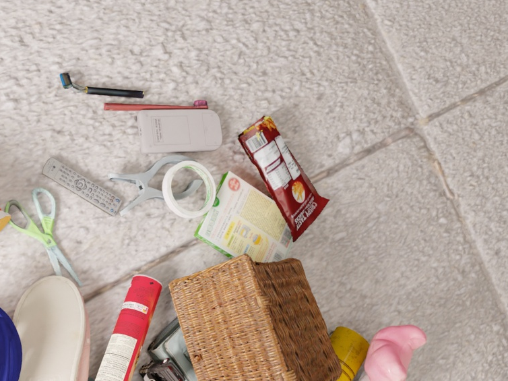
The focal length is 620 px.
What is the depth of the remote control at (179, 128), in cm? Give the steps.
Edges: (139, 131), (221, 129)
True size across the line of sight ≈ 14.2 cm
Size in pixels = √((221 - 139)² + (131 - 129)²) = 82 px
Depth = focal length · true size / size in pixels = 620 · 14.2 / 82 = 107.4 cm
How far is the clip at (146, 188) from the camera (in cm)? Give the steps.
Edges: (121, 210), (202, 183)
True size across the line of sight ≈ 14.2 cm
Size in pixels = √((202 - 121)² + (210 - 183)²) = 85 px
Depth = focal length · true size / size in pixels = 620 · 14.2 / 85 = 103.6 cm
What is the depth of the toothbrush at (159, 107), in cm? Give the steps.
Edges: (103, 107), (208, 103)
True size across the line of sight ≈ 17.9 cm
Size in pixels = √((208 - 103)² + (107 - 103)²) = 105 px
Depth = focal length · true size / size in pixels = 620 · 17.9 / 105 = 105.7 cm
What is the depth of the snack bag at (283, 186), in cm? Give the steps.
Edges: (256, 121), (312, 223)
True size across the line of sight ≈ 20.7 cm
Size in pixels = √((312 - 256)² + (223 - 121)²) = 116 px
Depth = focal length · true size / size in pixels = 620 · 20.7 / 116 = 110.6 cm
